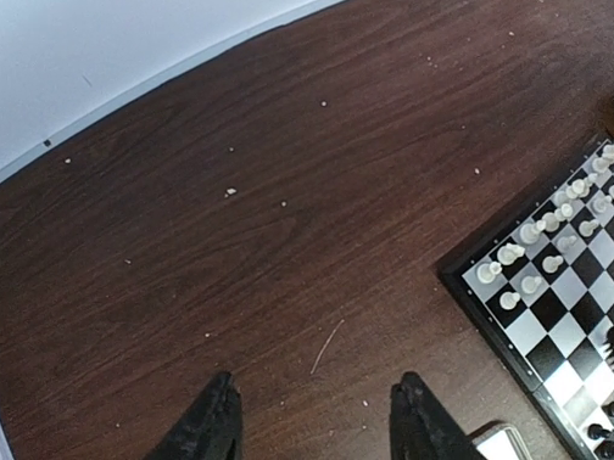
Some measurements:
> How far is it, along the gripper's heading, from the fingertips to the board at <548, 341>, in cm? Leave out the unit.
16.2
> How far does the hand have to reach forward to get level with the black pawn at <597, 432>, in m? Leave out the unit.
0.084
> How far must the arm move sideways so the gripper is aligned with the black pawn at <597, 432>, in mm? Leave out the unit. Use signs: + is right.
258
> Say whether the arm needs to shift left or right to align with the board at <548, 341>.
right
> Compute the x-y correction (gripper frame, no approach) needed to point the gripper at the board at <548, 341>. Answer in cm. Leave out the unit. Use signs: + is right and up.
21.2, -17.5
